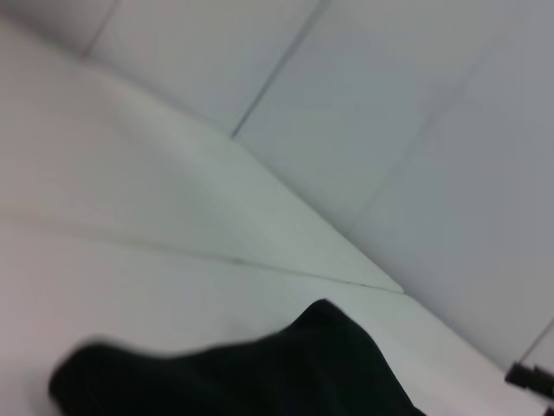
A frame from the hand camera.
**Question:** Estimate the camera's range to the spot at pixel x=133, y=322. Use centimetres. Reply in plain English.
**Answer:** The spot at pixel x=133, y=322 sits about 34.6 cm away.

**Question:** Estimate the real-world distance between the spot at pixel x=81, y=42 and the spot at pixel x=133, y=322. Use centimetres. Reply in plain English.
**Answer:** The distance is about 70.6 cm.

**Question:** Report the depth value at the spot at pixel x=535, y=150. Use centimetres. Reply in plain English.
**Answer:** That's 84.2 cm.

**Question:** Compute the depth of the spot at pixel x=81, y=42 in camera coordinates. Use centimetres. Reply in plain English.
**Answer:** Depth: 90.7 cm.

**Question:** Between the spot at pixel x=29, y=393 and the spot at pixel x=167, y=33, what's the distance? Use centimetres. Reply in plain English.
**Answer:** About 84.4 cm, straight-line.

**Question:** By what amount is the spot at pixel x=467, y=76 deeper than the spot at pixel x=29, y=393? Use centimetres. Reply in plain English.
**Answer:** About 67.0 cm.

